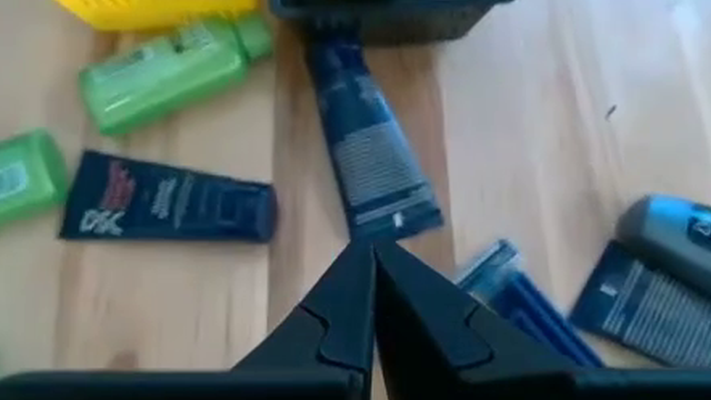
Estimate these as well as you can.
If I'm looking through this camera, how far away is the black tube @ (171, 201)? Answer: 23.1 cm.
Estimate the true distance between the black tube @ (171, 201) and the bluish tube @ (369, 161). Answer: 9.2 cm.
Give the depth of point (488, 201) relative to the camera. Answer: 25.7 cm.
